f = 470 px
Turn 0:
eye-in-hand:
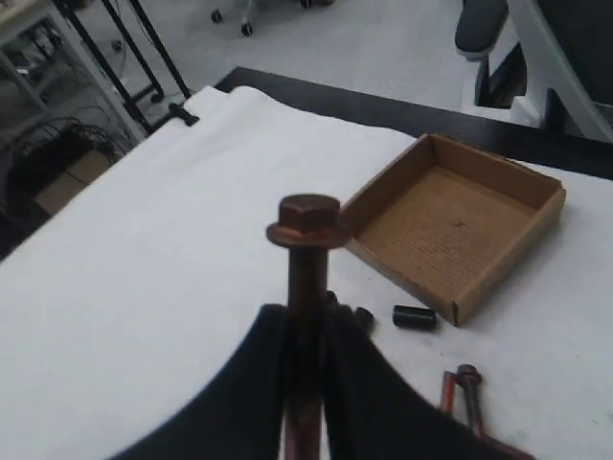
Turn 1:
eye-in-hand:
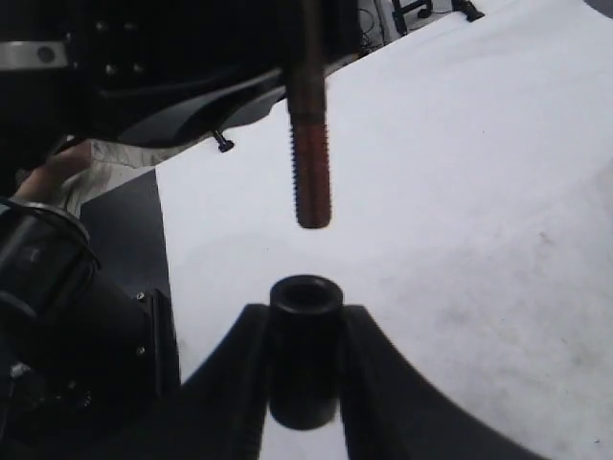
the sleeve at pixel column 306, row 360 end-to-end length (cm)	3.7
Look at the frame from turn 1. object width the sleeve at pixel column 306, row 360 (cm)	1.5
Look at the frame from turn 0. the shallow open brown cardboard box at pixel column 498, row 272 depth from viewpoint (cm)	39.4
